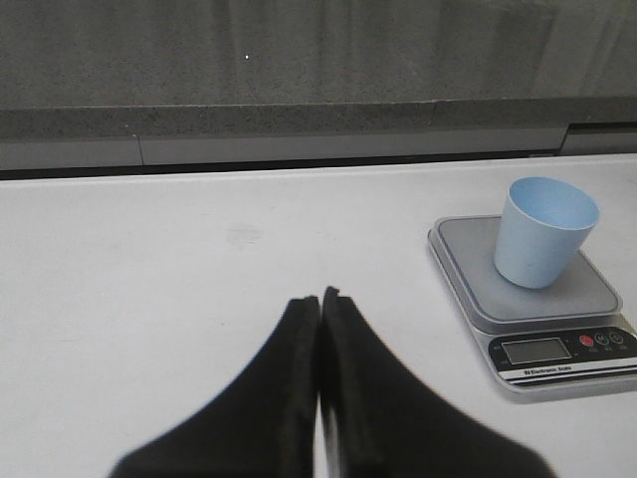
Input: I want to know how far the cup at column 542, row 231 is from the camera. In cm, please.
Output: 40.1 centimeters, roughly.
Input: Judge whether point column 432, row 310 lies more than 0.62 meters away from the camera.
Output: no
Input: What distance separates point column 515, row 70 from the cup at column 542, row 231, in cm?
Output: Somewhere around 40.4 centimeters.
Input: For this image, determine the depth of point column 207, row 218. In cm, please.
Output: About 56.8 centimeters.
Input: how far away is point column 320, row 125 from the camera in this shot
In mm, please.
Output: Close to 620 millimeters.
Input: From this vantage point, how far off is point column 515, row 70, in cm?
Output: I'd say 71.8 centimeters.
